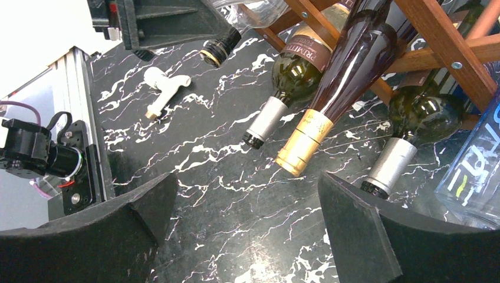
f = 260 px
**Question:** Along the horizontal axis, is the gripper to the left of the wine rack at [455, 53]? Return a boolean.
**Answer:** true

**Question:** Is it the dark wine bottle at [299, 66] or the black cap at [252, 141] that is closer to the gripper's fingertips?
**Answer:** the black cap

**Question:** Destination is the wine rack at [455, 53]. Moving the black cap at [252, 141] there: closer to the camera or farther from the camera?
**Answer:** closer

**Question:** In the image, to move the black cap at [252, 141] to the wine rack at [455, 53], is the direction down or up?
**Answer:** up

